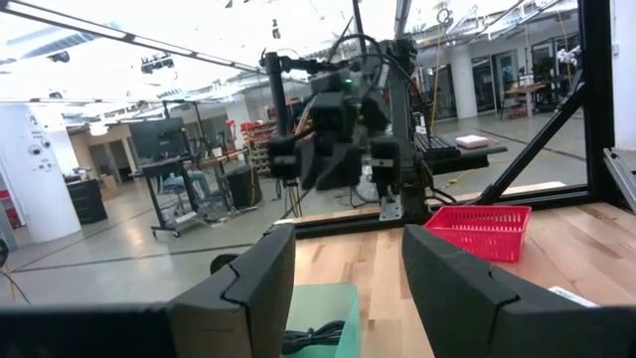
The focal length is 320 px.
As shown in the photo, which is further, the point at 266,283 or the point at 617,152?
the point at 617,152

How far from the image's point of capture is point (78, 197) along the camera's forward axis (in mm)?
5143

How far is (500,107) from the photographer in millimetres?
5036

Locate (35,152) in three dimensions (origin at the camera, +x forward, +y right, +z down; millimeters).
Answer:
(4611, -4140, -427)

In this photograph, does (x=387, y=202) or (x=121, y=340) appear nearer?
(x=121, y=340)

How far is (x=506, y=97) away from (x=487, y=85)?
0.370m

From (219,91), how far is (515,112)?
188.41 inches

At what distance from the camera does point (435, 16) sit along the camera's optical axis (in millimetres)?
4799

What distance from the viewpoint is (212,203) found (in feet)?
15.589

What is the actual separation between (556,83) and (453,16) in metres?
1.922

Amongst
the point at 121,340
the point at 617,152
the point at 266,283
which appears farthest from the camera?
the point at 617,152

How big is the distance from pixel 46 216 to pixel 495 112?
274.25 inches

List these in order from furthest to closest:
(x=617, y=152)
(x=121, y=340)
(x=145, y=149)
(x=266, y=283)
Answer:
(x=145, y=149) → (x=617, y=152) → (x=266, y=283) → (x=121, y=340)

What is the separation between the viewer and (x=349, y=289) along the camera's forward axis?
1.543 feet

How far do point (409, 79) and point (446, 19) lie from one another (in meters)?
4.992

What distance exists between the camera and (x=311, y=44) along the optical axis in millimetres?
4957

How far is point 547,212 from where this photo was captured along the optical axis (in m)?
0.773

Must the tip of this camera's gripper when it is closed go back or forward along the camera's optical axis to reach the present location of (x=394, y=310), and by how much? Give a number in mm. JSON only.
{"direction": "forward", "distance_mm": 404}

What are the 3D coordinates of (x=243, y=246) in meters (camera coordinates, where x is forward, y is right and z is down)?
(3.234, -0.772, 0.643)

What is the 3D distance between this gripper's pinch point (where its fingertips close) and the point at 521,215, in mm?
695

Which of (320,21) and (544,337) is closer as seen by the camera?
(544,337)

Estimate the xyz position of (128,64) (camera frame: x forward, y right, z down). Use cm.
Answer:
(515.0, -310.4, -190.6)

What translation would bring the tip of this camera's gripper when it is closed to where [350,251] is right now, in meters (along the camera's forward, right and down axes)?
(0.669, 0.061, 0.148)

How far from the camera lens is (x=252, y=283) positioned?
0.065m

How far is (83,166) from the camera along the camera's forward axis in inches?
211.85

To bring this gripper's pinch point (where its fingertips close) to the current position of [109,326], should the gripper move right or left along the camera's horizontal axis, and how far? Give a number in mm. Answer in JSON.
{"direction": "left", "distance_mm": 33}

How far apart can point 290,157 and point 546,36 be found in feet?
19.963
